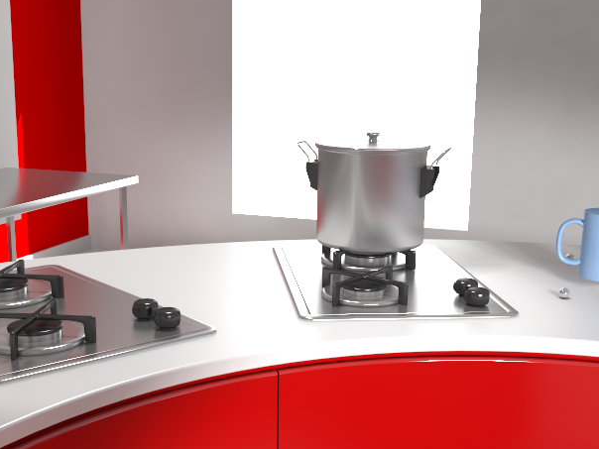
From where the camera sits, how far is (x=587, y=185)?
4609 millimetres

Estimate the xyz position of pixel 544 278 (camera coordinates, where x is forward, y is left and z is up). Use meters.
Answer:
(1.41, -0.39, -0.09)

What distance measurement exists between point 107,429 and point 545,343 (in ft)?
1.79

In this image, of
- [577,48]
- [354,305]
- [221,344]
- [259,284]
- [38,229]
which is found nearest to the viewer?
[221,344]

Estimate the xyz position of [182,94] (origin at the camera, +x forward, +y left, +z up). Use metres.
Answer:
(5.25, 0.69, 0.77)

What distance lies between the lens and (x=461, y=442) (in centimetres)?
113

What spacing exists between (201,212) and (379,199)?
404 cm

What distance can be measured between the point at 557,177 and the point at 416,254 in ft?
11.3

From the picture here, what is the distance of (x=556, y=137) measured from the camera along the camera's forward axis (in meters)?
4.62

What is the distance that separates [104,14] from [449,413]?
4677 millimetres

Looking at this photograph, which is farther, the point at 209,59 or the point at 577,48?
the point at 209,59

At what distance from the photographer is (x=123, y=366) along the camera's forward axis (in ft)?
3.19

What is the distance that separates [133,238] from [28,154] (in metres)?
0.89

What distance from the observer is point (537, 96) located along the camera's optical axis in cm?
461

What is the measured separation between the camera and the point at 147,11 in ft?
17.2

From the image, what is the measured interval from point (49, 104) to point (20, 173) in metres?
1.22

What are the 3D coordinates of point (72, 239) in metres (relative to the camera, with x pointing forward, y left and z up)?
(5.46, 1.41, -0.09)

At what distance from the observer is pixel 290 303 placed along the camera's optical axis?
4.04 ft

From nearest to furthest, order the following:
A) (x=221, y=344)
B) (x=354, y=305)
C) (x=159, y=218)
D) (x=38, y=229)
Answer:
(x=221, y=344), (x=354, y=305), (x=38, y=229), (x=159, y=218)

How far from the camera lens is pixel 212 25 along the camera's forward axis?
5121 mm

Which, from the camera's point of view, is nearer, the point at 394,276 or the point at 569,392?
the point at 569,392

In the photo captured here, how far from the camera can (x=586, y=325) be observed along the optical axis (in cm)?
115

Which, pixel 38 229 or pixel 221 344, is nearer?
pixel 221 344
